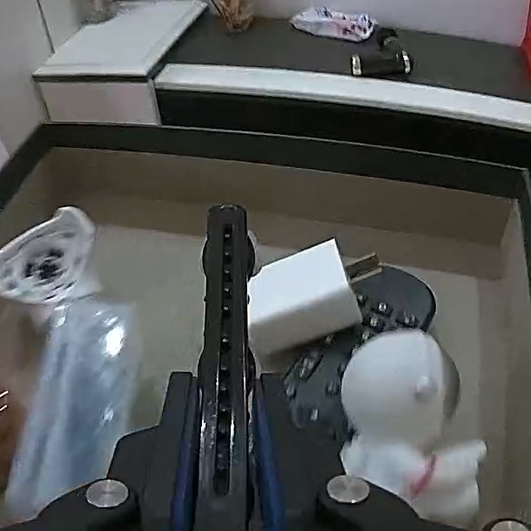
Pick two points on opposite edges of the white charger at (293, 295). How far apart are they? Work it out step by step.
Actual size ≈ 4.0 cm
Opposite edges: (279, 260), (312, 341)
Size in the image = sqrt((312 - 279)^2 + (341 - 260)^2) = 87 px
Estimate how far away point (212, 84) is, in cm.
104.8
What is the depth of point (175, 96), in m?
1.092
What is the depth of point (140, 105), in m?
1.120
